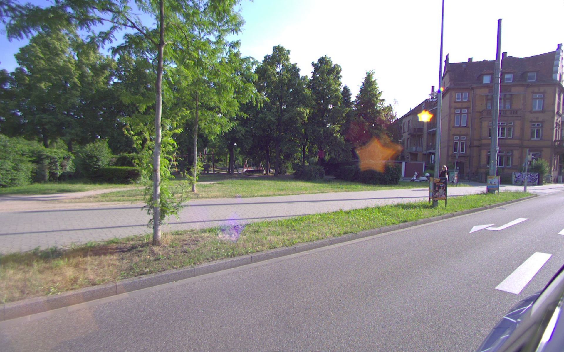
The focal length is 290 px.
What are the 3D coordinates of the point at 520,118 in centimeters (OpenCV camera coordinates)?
(3115, -665, 3744)

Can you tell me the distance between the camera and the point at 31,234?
5.36 meters

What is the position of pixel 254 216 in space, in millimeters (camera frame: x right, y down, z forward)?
(-632, 1148, 7920)

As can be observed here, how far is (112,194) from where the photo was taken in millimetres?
11373

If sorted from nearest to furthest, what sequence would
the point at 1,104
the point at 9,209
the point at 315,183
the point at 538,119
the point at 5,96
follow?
the point at 9,209, the point at 315,183, the point at 1,104, the point at 5,96, the point at 538,119

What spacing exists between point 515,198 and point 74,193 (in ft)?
72.9

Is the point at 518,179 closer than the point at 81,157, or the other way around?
the point at 81,157

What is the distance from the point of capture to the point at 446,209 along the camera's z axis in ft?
37.2

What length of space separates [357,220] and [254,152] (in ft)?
107

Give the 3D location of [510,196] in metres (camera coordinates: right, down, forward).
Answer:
(13.84, 1.34, 17.35)

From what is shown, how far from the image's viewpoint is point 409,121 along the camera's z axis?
6339 centimetres

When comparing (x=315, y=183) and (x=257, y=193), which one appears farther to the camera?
(x=315, y=183)

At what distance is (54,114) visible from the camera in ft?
81.3

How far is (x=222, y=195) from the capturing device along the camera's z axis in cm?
1222

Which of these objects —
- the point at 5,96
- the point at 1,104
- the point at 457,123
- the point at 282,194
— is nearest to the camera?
the point at 282,194

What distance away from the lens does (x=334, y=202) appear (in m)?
11.6

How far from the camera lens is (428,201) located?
1286cm

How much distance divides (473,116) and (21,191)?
48104mm

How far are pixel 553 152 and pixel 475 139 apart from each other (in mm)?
9043

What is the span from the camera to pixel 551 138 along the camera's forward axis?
37891mm

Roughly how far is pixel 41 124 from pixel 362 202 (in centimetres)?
2868

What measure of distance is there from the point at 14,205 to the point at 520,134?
1919 inches

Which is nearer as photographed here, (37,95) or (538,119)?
(37,95)
